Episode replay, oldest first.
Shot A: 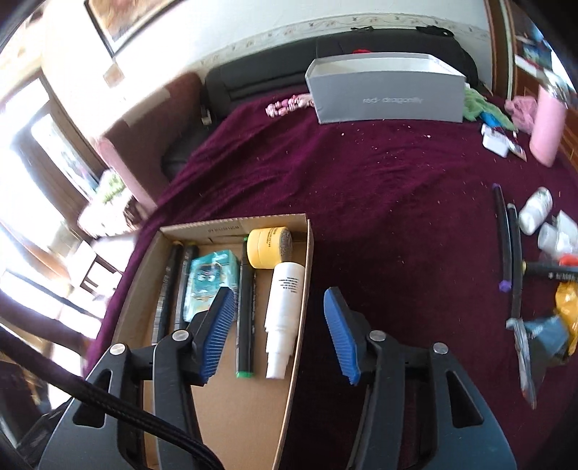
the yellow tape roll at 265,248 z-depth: 7.8 in.
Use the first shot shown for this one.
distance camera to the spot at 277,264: 7.8 in.
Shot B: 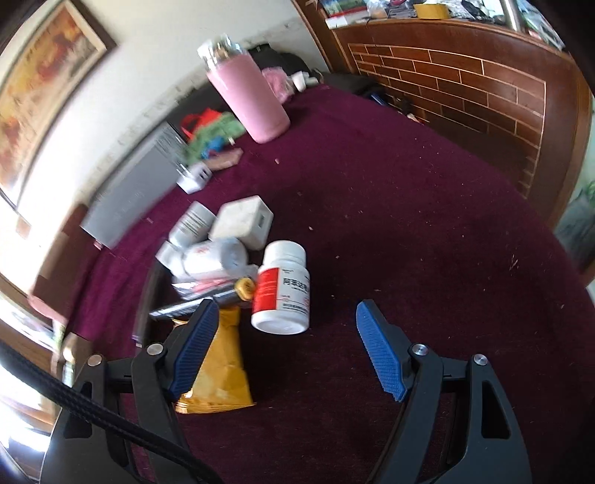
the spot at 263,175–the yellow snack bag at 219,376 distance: 8.8 in.
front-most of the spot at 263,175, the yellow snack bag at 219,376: The yellow snack bag at 219,376.
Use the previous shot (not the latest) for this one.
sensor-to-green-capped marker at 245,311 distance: 7.5 in.
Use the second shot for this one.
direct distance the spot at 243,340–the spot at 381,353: 4.3 in.
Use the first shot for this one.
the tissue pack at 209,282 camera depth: 8.4 in.
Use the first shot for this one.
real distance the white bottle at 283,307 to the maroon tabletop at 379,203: 6.1 in.
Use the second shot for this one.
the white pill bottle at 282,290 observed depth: 5.3 in.
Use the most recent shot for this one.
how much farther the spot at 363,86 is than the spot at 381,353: 28.6 in.
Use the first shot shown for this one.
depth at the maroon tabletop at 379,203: 9.0 in.
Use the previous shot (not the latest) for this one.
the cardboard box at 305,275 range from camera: 6.9 in.
